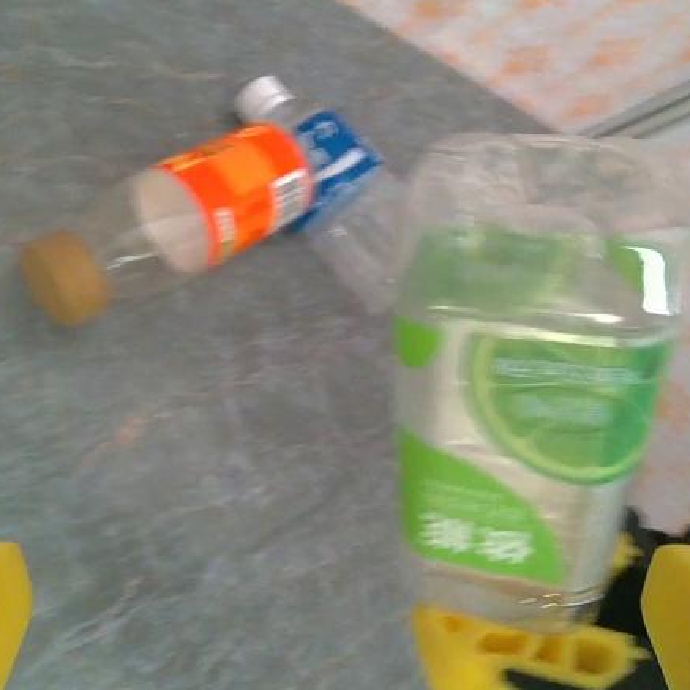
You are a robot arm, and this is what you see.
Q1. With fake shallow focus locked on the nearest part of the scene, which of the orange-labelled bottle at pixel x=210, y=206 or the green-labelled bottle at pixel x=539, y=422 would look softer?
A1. the orange-labelled bottle

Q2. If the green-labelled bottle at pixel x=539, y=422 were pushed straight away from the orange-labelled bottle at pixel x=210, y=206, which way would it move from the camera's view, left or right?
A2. right

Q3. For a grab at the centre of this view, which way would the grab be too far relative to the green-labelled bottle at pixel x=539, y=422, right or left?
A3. left

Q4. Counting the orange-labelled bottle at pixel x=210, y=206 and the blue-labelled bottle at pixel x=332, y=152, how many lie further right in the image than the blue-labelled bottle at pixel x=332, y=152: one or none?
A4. none

